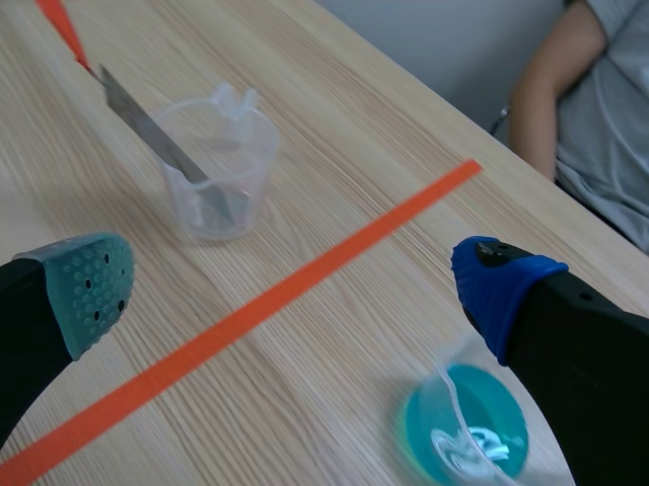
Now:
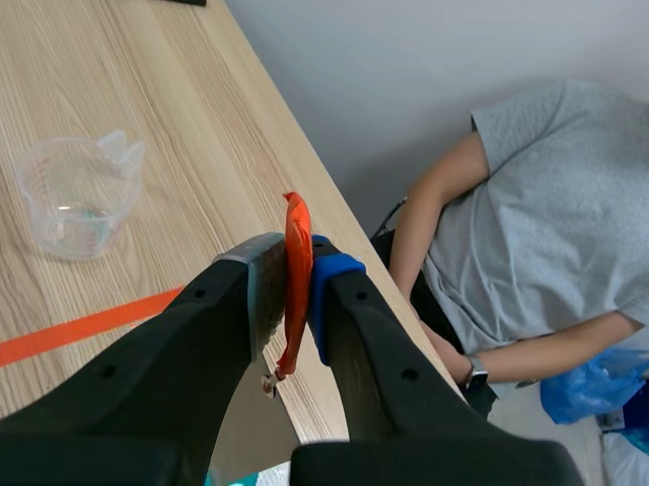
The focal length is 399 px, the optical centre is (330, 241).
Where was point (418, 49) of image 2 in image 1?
out of view
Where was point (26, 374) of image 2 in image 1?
[229, 365]
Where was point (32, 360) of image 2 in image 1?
[229, 351]
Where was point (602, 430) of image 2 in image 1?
out of view
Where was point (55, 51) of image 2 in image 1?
[129, 49]
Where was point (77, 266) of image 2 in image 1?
[232, 246]
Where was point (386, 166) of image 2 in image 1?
[467, 89]
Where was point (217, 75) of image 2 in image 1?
[285, 28]
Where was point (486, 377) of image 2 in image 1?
out of view
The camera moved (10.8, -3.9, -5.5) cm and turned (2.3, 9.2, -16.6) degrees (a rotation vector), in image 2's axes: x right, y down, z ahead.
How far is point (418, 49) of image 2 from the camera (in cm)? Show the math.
In image 1: out of view, so can't triangulate
Estimated depth ~ 81.1 cm
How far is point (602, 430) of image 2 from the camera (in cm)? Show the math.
In image 1: out of view, so can't triangulate
Estimated depth ~ 176.5 cm
